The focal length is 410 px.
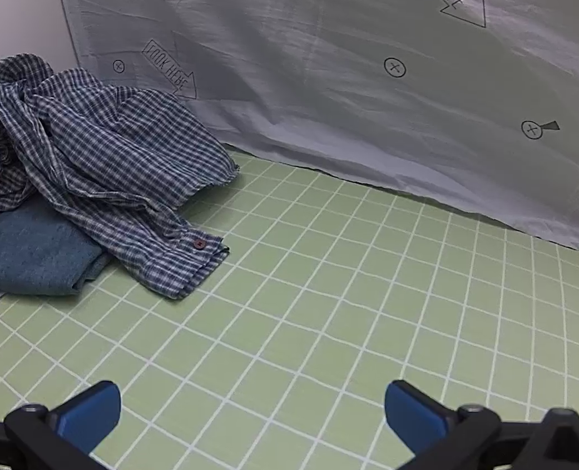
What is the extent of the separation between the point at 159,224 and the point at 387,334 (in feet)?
0.817

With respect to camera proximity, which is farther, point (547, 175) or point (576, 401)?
point (547, 175)

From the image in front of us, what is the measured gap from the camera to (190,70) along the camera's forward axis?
0.625 metres

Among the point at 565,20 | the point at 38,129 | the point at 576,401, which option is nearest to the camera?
the point at 576,401

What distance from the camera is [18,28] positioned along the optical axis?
0.537 m

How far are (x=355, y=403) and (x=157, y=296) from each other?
0.215 metres

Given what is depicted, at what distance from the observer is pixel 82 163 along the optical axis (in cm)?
40.2

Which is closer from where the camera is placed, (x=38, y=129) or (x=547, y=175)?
(x=38, y=129)

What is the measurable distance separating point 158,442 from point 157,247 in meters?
0.199

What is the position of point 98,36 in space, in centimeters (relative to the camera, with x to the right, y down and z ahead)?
(-34.2, -37.9, 64.7)

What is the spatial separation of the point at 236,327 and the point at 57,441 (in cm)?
29.5

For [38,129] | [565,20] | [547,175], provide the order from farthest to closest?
[547,175], [38,129], [565,20]

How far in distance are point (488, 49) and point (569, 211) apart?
0.230 metres

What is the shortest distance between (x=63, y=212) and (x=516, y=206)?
54.6cm

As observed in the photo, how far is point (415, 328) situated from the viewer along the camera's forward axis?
35.1 centimetres

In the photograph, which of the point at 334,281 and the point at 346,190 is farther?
the point at 346,190

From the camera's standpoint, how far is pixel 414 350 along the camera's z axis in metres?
0.330

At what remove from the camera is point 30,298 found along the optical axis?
0.379m

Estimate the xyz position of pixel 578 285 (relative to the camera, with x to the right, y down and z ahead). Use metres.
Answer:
(0.339, 0.047, 0.394)

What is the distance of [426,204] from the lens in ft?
1.710

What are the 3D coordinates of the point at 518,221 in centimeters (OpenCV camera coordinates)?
(29.7, -2.4, 47.9)

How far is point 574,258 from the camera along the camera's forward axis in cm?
43.5

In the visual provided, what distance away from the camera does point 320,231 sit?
0.471 meters
